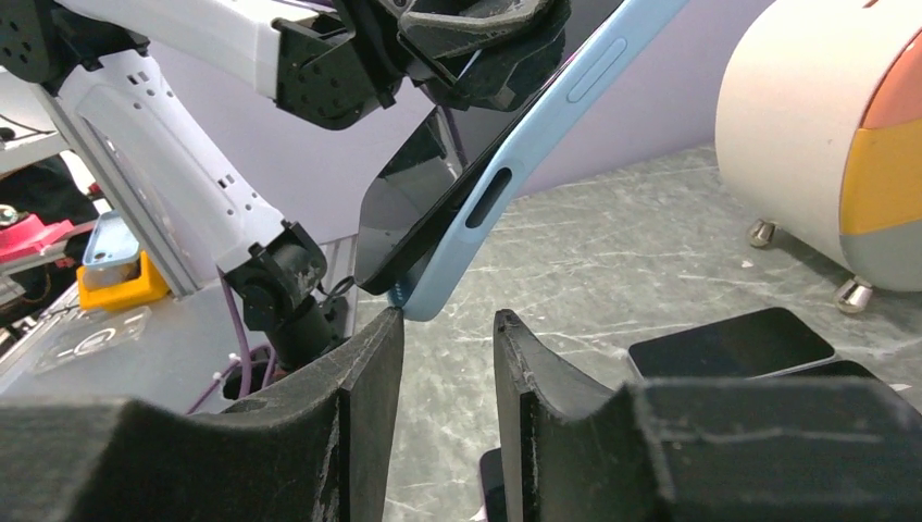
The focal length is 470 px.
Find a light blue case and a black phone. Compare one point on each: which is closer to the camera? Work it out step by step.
Light blue case: at (523, 151), depth ≈ 11.9 cm
Black phone: at (763, 343), depth ≈ 38.7 cm
Compare the depths: 11.9 < 38.7
Closer: light blue case
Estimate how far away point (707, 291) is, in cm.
47.0
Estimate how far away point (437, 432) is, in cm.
40.3
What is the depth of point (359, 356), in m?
0.100
